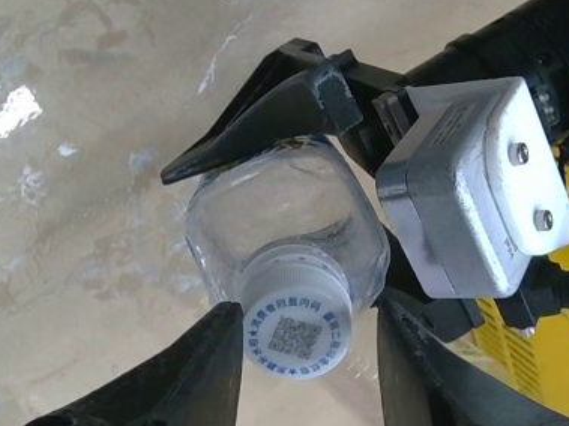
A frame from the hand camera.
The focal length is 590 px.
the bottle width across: 5.7 centimeters.
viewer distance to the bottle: 18.6 centimeters.
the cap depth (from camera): 14.8 centimeters.
